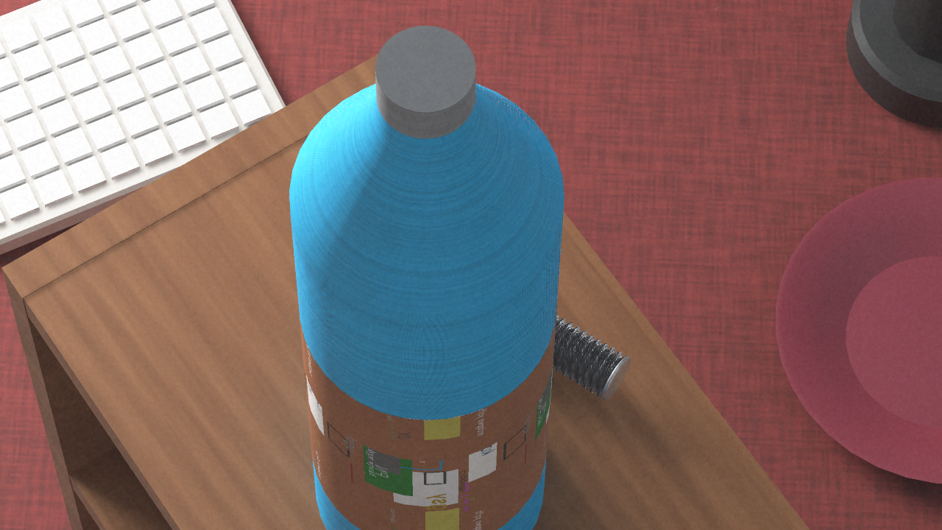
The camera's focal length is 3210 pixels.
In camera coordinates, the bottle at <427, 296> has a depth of 1.00m.
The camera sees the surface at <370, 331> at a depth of 1.02m.
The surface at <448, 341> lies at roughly 1.02m from the camera.
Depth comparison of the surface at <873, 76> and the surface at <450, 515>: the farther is the surface at <873, 76>.
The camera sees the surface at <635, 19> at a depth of 1.76m.
